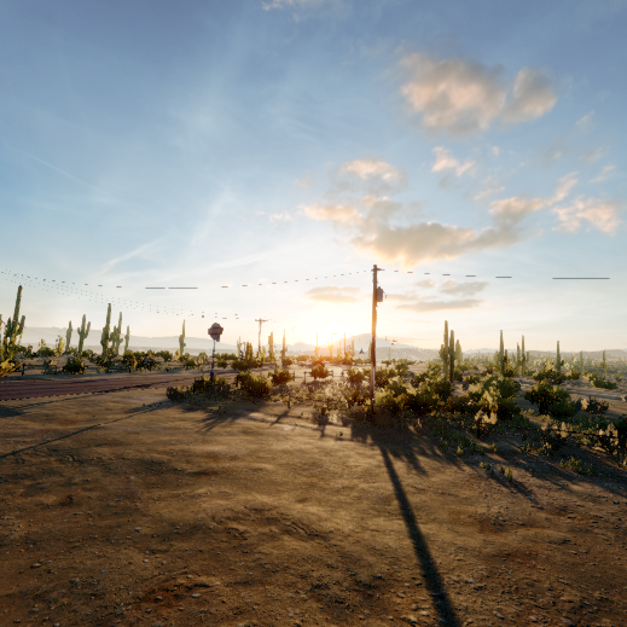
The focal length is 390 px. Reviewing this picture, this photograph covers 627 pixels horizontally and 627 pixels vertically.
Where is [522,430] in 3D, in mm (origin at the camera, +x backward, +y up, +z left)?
(-19953, -6014, -10476)

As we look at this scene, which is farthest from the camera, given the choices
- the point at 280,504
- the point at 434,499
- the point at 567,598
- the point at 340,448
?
the point at 340,448

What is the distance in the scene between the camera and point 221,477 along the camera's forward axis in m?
9.99

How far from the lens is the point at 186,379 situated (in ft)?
112

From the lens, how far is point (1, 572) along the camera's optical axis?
218 inches

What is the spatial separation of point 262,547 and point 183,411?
1345cm

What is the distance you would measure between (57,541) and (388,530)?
5965mm

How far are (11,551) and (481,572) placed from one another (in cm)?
762

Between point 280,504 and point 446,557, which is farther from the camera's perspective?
point 280,504

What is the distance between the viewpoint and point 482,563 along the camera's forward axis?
22.1 feet

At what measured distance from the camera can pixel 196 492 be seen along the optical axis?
29.1 feet

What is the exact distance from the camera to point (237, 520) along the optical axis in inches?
300

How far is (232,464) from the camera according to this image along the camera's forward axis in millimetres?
11065

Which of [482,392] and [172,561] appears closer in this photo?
[172,561]

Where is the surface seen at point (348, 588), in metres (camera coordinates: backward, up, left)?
(-5.73, -4.07, -0.50)

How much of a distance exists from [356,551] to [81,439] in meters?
10.1

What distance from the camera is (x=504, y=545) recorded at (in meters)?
7.46

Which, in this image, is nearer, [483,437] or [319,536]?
[319,536]

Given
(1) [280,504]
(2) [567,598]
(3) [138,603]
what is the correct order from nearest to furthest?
(3) [138,603]
(2) [567,598]
(1) [280,504]

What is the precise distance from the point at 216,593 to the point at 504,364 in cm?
8444

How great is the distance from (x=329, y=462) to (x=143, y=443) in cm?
600

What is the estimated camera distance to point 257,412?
20274mm

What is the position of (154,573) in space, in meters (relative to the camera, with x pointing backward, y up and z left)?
(-5.72, -3.91, 2.40)
